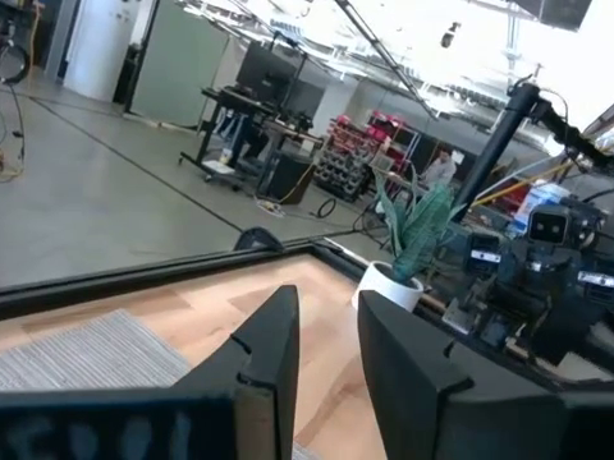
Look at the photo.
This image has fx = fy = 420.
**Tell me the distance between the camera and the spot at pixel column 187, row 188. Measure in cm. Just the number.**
340

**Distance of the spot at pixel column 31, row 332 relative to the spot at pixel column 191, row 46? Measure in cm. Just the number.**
505

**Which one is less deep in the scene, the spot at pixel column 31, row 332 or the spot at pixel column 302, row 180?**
spot at pixel column 31, row 332

